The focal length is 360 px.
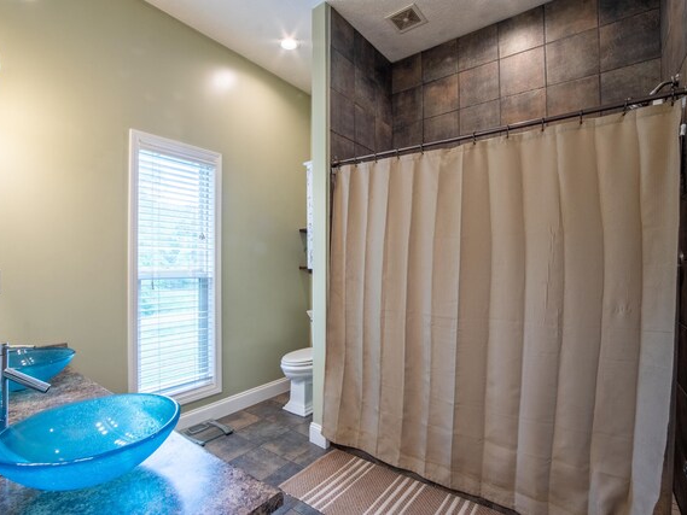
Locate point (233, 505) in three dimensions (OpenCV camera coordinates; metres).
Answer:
(-0.23, 0.51, 0.74)

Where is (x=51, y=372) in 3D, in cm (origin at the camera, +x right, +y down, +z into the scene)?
(-126, 49, 151)

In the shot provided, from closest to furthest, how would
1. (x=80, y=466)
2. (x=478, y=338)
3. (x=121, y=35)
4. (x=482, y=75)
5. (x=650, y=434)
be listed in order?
(x=80, y=466) → (x=650, y=434) → (x=478, y=338) → (x=121, y=35) → (x=482, y=75)

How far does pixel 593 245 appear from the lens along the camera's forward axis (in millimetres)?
1524

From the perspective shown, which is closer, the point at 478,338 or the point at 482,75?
the point at 478,338

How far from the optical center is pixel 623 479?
4.74ft

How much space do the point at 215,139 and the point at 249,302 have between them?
127cm

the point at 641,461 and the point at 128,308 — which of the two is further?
the point at 128,308

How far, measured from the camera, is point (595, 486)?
1.48 meters

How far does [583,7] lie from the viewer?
223cm

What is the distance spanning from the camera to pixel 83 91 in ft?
6.52

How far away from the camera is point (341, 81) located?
238 centimetres

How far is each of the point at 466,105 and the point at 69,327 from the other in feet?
9.50

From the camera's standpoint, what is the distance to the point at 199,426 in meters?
2.47

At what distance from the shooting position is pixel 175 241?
95.3 inches

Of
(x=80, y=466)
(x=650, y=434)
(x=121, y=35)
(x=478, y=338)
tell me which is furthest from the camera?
(x=121, y=35)

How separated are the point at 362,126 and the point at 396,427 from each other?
6.57 ft

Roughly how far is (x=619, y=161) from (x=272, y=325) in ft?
8.32

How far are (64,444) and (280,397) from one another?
2.25 metres

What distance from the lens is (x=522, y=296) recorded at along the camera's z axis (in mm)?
1682

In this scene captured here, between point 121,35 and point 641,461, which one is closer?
point 641,461

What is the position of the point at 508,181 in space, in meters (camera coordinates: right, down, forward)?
(0.78, -0.36, 1.72)

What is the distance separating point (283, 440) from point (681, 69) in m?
2.82
